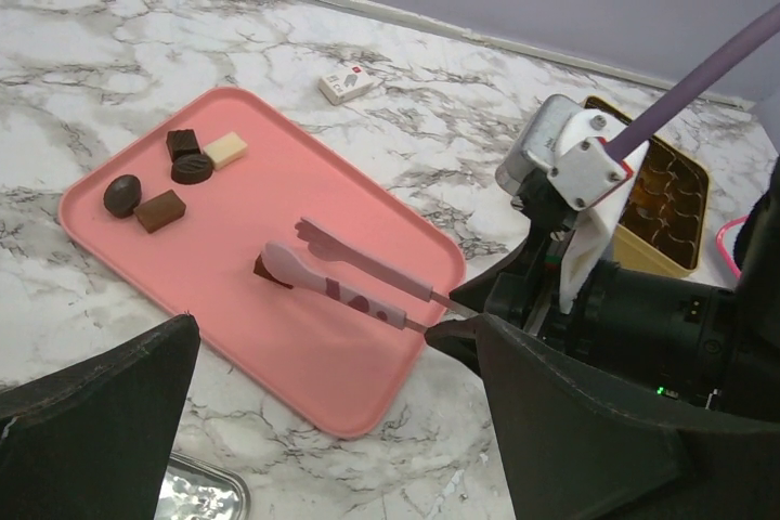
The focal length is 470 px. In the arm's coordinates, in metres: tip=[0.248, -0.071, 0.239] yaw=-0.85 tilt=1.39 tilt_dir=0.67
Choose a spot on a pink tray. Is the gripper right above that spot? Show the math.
Pink tray: at (329, 358)
Spot straight below the gripper: (260, 439)
Error right in the image ≈ 0.050 m
Error up in the image ≈ 0.064 m
Image right, in the arm's axes = (cos(yaw), sin(yaw)) = (cos(-0.85), sin(-0.85)) = (0.660, -0.751)
Image up, in the arm's axes = (-sin(yaw), cos(yaw)) = (0.751, 0.660)
Move = error right × image right + error up × image up = 0.050 × (0.660, -0.751) + 0.064 × (0.751, 0.660) = (0.081, 0.005) m
Target = tip + move = (0.248, -0.071) + (0.081, 0.005) = (0.329, -0.066) m
Distance to move = √(0.081² + 0.005²) = 0.081 m
Lined up (within 0.02 m)? 0.081 ≥ 0.02, so no
